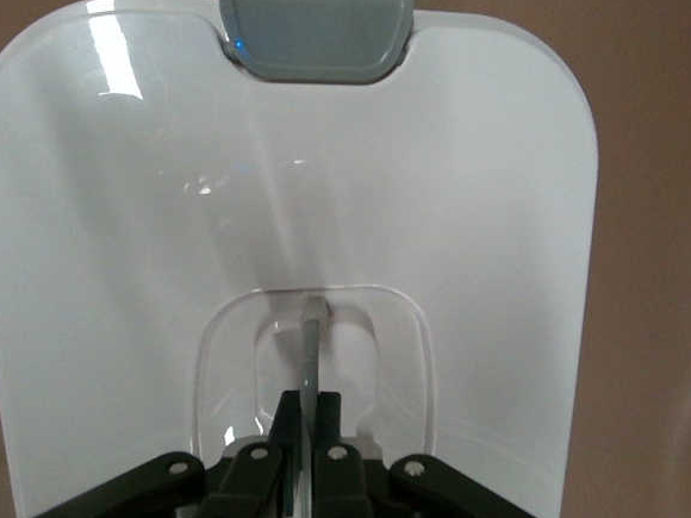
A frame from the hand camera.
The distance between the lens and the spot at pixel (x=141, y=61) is 0.131 metres.
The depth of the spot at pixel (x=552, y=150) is 0.160 metres.
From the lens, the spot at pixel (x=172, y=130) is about 0.139 metres away.
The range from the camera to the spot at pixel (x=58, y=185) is 0.146 metres.
